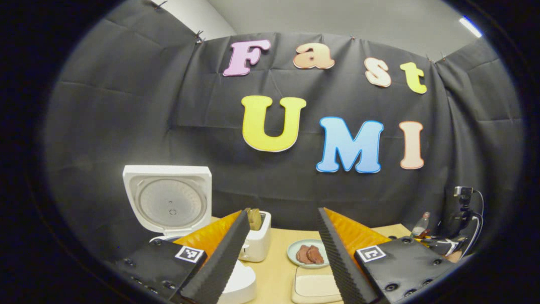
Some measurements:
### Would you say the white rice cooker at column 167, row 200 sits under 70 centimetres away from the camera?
Yes.

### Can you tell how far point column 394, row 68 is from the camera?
About 65.9 centimetres.

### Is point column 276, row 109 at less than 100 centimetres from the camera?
Yes.

